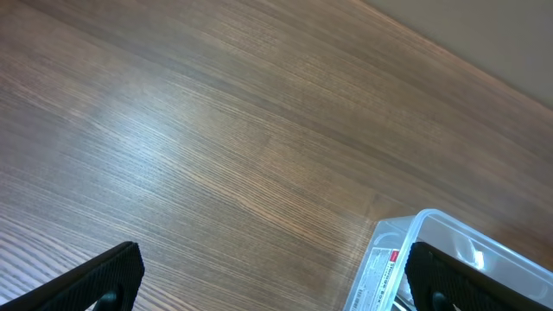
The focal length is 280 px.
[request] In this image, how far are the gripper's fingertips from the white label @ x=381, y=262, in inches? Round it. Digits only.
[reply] 10
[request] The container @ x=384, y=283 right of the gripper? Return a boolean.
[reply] true
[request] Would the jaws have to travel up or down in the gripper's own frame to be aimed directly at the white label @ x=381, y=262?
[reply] down
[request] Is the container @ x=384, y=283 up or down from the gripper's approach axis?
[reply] down
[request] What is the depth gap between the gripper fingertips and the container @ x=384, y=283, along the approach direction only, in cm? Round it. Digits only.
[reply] 12
